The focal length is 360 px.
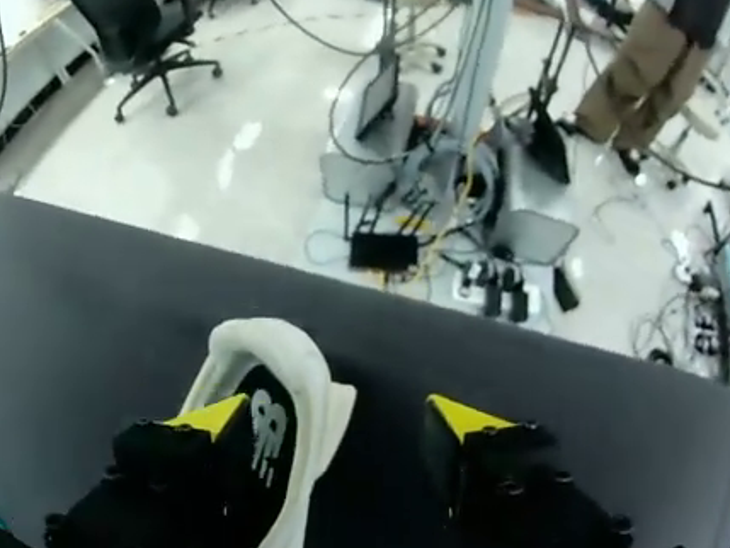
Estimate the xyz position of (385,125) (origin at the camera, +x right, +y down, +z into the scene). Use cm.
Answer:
(6.5, -44.1, 100.4)

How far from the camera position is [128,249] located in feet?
1.026

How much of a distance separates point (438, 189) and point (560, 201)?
397 mm

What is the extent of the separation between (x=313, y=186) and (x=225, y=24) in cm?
189.2

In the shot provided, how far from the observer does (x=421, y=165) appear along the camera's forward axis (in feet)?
3.379

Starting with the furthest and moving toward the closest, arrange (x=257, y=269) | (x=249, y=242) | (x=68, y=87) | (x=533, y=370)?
(x=68, y=87) > (x=249, y=242) > (x=257, y=269) > (x=533, y=370)

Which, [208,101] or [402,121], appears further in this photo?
[208,101]

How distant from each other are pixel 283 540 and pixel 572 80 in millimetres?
2590

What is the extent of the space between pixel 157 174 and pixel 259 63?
924mm

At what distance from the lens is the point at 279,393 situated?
0.710ft

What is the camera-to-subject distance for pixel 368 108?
973mm

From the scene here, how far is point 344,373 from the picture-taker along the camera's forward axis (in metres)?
0.265

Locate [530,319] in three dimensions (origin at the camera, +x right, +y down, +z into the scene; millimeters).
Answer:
(479, 132, 961)

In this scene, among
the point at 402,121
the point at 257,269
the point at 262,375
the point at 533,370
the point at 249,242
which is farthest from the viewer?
the point at 249,242

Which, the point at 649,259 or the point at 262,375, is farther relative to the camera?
the point at 649,259

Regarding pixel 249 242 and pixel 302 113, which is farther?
pixel 302 113

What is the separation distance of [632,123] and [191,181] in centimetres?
203.5

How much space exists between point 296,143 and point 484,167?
0.800m

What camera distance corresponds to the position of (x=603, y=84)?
1272 millimetres

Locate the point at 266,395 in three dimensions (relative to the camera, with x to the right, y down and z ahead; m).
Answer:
(-0.062, 0.079, 0.216)

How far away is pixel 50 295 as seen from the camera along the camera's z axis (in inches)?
11.13

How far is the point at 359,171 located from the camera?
954mm

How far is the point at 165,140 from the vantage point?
1.439 m
